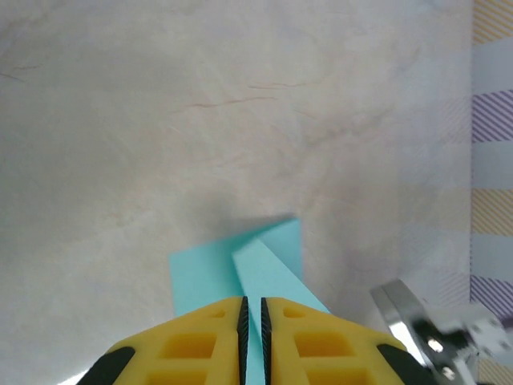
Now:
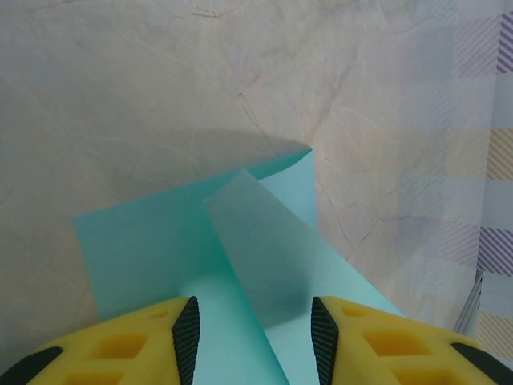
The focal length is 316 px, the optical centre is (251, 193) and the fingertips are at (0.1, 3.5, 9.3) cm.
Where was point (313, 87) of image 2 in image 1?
[302, 190]
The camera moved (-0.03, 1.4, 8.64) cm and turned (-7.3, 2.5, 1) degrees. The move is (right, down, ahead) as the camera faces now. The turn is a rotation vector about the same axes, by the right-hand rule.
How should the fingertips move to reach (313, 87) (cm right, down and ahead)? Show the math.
Same point in image 1: (302, 190)
Lens distortion: small
With the camera's turn undone = (302, 190) rotated by (7.3, -2.5, -1) degrees = (288, 149)
Disparity in y = 149 - 87 = 62 px
Pixels from centre = 149 - 193 = -44 px
Depth = (focal length · move down - pixels from centre · move ahead) / disparity = (316 · 1.4 - (-44) · 8.64) / 62 = (442.4 - (-380.16)) / 62 = 822.56 / 62 = 13.3 cm
Right of the camera = (x - centre x) · depth / focal length = (313 - 251) · 13.3 / 316 = 2.6 cm
Down from the camera = (y - centre y) · depth / focal length = (87 - 193) · 13.3 / 316 = -4.5 cm
From the fingertips = (right, down, depth) - fingertips = (2.6, -4.5, 13.3) - (0.1, 3.5, 9.3) = (2.5, -8.0, 4.0) cm
If I closed now, would that point be between the fingertips? no
